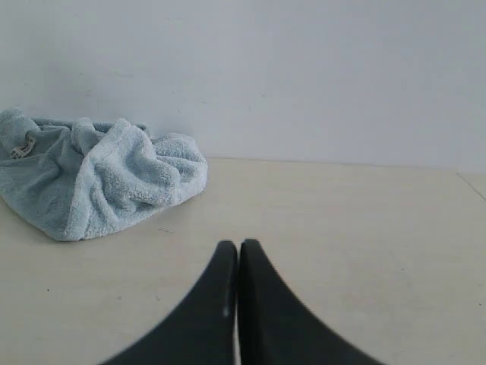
Query: Please estimate the fingertips' distance from the towel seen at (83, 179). [cm] Number only.
Result: 37.8
